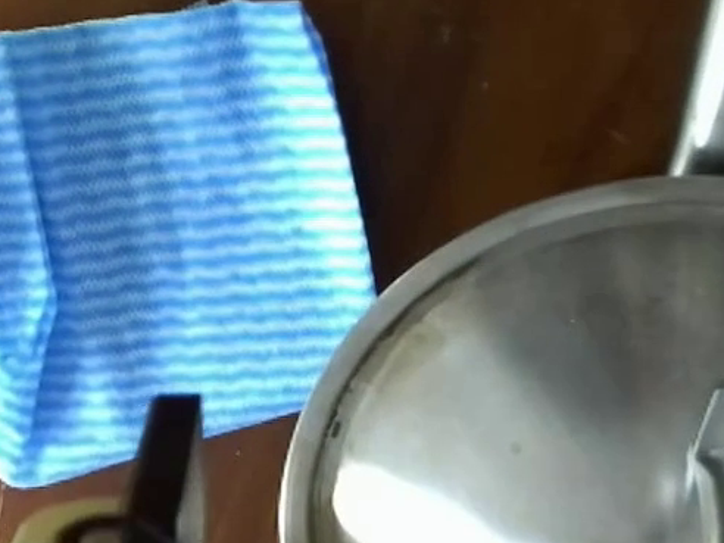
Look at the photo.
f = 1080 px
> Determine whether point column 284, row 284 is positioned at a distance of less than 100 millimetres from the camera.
no
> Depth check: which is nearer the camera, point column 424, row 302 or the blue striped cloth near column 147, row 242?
point column 424, row 302
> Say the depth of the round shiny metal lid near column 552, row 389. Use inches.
~10.4 inches
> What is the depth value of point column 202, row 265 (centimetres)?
~34.5 centimetres
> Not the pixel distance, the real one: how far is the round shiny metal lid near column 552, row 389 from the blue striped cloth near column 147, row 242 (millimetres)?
~147 millimetres
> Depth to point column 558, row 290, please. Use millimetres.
~260 millimetres
